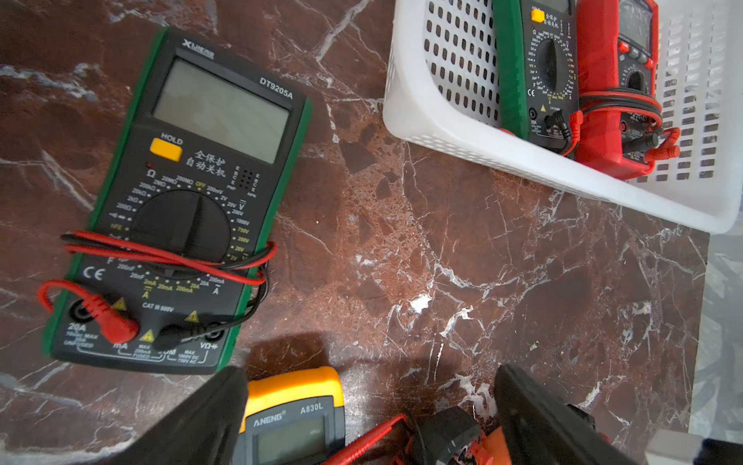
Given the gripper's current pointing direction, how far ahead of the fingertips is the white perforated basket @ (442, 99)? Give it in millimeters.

62 mm.

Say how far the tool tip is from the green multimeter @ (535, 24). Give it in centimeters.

approx 29.6 cm

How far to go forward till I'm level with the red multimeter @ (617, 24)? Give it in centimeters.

Roughly 22.8 cm ahead of the tips.

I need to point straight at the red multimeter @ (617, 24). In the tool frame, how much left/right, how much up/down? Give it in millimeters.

To center the red multimeter @ (617, 24) on the tool axis, the gripper moves 226 mm to the right and 138 mm up.

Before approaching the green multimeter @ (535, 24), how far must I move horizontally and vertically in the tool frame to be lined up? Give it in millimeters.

To line the gripper up with the green multimeter @ (535, 24) in its own frame, it should move 146 mm to the right and 136 mm up.

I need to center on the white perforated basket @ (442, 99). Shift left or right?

That's right.

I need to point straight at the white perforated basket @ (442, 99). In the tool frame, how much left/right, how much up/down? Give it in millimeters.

It's 31 mm to the right and 85 mm up.

